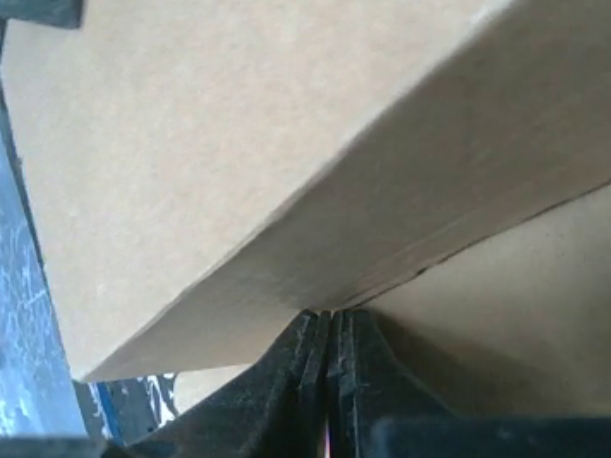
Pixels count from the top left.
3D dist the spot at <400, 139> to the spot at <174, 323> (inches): 2.8
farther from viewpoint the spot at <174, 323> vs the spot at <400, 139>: spot at <174, 323>
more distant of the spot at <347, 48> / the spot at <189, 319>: spot at <189, 319>
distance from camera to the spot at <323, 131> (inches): 2.7
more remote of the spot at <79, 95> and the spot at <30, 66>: spot at <30, 66>
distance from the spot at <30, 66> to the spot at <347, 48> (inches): 4.9
